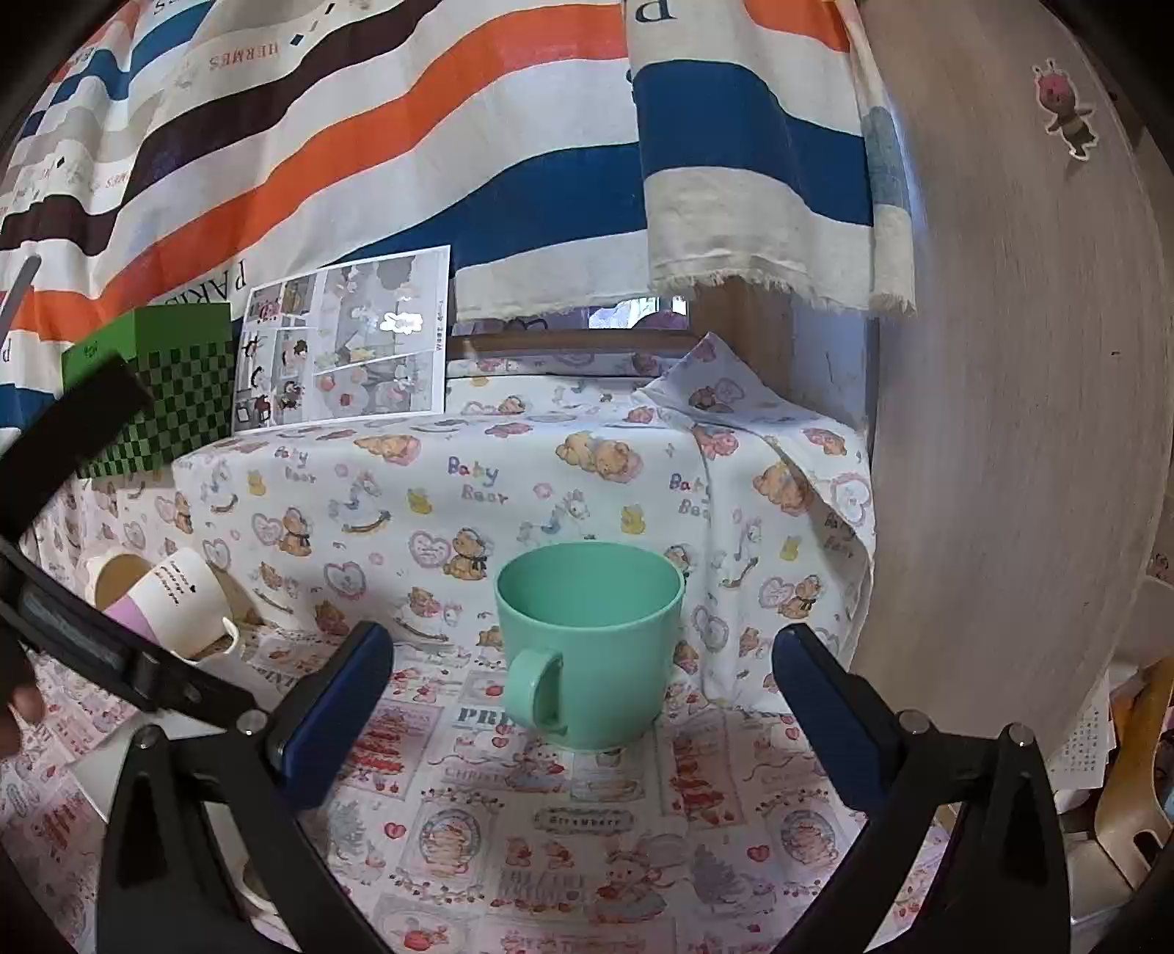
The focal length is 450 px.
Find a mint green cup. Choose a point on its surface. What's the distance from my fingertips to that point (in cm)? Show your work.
Where the fingertips would meet: at (587, 618), depth ≈ 12.9 cm
Mint green cup: at (585, 687), depth ≈ 18.1 cm
Forward = object depth - fingertip depth = 18.1 - 12.9 = 5.2 cm
Right of the fingertips ≈ -0.1 cm
Down from the fingertips ≈ 4.6 cm
Distance = sqrt(forward^2 + right^2 + down^2) = sqrt(5.2^2 + (-0.1)^2 + 4.6^2) = 6.9 cm
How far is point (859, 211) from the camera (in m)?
0.18
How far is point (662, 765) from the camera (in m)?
0.20
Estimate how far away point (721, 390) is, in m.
0.34
